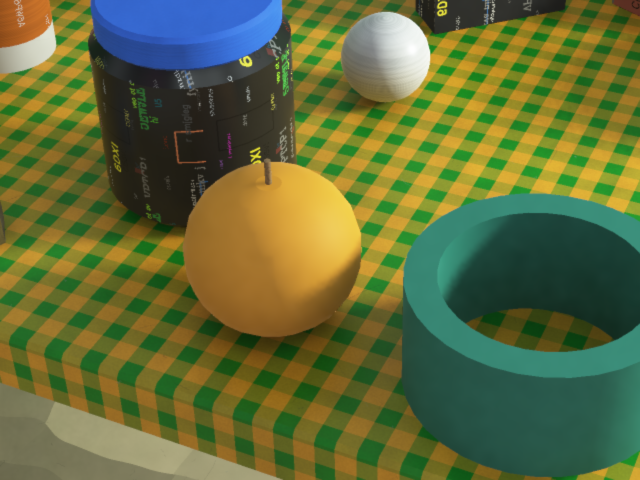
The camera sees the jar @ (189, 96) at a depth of 53.1 centimeters.
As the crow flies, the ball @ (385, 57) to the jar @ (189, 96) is 12.7 centimeters.
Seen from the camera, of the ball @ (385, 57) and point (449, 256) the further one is the ball @ (385, 57).
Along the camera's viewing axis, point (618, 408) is 45.0 centimeters out.
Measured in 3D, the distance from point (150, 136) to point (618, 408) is 21.8 centimeters.
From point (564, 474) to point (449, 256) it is 8.9 centimeters.
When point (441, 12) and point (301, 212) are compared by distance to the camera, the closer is point (301, 212).
